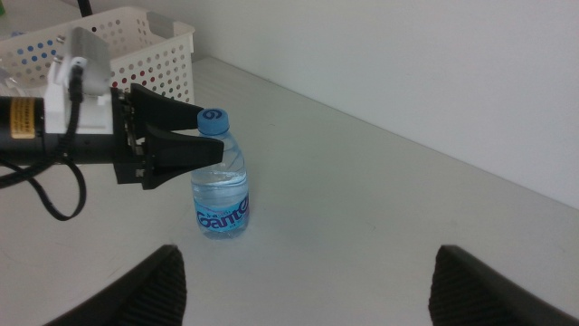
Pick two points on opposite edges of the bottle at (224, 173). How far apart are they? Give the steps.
Actual size ≈ 5.8 cm
Edges: (192, 175), (245, 172)
Size in the image = √((245 − 192)² + (175 − 172)²) = 53 px
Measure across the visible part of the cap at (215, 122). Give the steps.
Actual size ≈ 3.0 cm
Edges: (197, 122), (228, 122)
Size in the image = 228 − 197 = 31 px
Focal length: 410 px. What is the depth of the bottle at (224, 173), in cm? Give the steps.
Distance from the camera = focal length × actual size / size in the image = 410 × 5.8 / 53 = 44.9 cm
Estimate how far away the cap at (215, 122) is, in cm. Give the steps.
Distance from the camera = focal length × actual size / size in the image = 410 × 3.0 / 31 = 39.7 cm
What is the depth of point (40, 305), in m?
0.425
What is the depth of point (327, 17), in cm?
66.9
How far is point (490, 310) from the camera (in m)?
0.087
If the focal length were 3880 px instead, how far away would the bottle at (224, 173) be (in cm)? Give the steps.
Distance from the camera = focal length × actual size / size in the image = 3880 × 5.8 / 53 = 424.6 cm
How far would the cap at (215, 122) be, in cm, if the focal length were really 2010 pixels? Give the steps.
Distance from the camera = focal length × actual size / size in the image = 2010 × 3.0 / 31 = 194.5 cm
